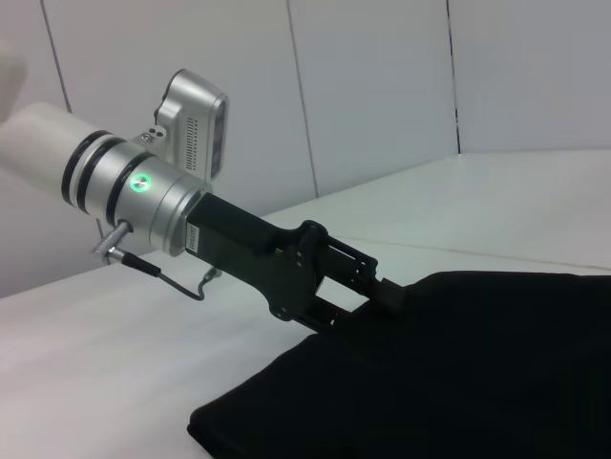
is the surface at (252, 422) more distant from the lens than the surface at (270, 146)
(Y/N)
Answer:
N
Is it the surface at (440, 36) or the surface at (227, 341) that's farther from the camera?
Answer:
surface at (440, 36)
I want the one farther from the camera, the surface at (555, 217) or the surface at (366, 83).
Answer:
surface at (366, 83)
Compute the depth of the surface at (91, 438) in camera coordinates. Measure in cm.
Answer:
38.1
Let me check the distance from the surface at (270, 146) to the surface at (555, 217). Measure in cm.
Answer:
50.4
